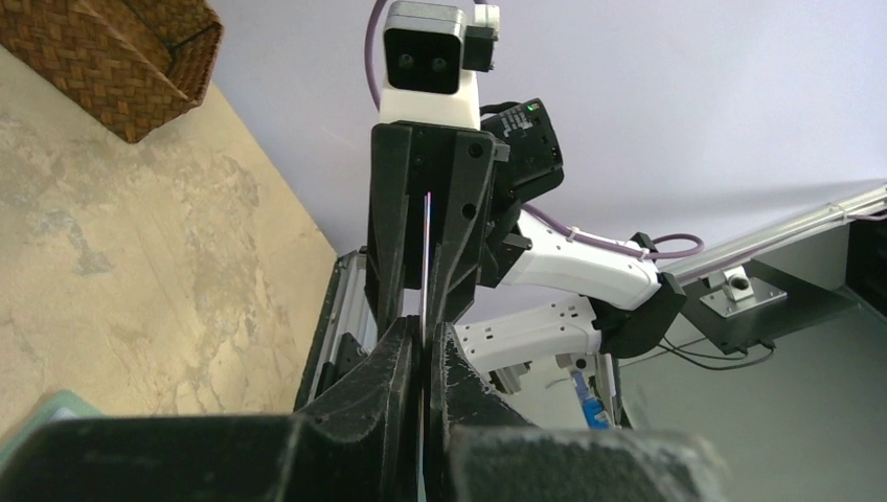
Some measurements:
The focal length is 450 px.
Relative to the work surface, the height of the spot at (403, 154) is 0.270m.
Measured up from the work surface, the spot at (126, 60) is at 0.067m.
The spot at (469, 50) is 0.323m above the work surface.
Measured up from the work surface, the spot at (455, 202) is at 0.286m.
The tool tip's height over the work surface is 0.274m.
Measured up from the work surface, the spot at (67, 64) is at 0.027m.
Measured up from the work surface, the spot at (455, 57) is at 0.315m.
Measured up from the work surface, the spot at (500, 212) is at 0.299m.
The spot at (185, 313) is 0.000m above the work surface.
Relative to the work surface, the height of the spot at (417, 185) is 0.268m.
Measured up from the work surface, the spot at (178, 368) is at 0.000m.
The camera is 0.318m above the work surface.
